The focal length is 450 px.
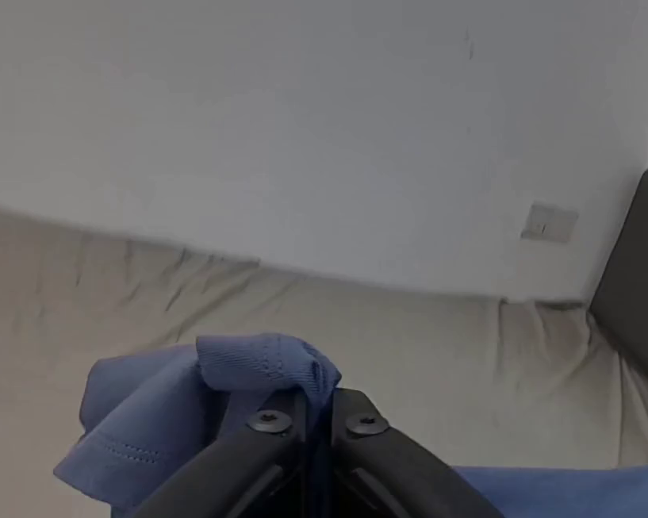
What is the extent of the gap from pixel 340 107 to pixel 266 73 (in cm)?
18.7

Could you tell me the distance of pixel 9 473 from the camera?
0.478 metres

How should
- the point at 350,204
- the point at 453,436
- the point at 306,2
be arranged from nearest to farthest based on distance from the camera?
1. the point at 453,436
2. the point at 306,2
3. the point at 350,204

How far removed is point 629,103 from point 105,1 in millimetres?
1390

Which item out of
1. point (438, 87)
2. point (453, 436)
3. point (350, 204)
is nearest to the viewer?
point (453, 436)

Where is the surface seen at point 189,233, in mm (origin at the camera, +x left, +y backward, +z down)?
(339, -1108, -59)

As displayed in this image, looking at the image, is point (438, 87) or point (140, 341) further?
point (438, 87)

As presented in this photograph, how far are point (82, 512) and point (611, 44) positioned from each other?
1.471 m

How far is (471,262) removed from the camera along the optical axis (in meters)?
1.206

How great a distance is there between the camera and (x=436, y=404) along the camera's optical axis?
2.699 ft

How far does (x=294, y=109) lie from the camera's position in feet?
3.233

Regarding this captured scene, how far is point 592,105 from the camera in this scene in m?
1.023

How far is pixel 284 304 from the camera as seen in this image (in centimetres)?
102.3

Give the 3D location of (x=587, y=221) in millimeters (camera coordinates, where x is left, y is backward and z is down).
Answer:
(-773, -1181, -89)

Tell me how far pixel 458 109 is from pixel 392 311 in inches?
20.28

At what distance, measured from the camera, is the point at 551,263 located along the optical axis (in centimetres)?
123.6

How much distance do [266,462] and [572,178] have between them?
1.273 metres

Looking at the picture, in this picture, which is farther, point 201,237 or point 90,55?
point 201,237

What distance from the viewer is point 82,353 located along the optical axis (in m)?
0.724

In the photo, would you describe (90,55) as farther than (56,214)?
No

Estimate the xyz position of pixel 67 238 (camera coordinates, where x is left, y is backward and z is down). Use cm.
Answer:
(64.4, -102.2, -3.5)

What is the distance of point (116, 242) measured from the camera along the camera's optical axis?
1067 millimetres

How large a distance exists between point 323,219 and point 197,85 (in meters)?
0.444
